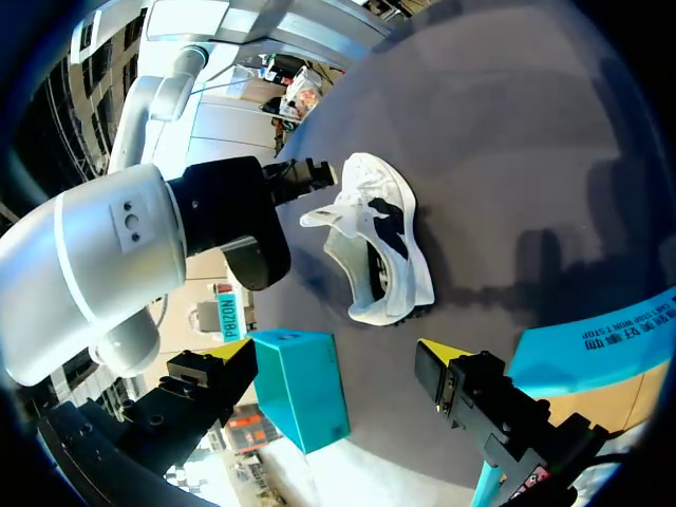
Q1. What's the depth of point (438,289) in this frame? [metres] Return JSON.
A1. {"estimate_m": 0.300}

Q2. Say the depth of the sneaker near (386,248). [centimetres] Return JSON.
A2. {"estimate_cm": 27.9}

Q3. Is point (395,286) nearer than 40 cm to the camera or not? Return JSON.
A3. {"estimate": true}

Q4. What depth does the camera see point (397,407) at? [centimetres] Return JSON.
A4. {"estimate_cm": 35.0}

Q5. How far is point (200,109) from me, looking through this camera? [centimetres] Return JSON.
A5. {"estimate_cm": 193.8}

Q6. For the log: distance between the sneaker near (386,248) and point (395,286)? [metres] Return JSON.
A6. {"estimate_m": 0.050}

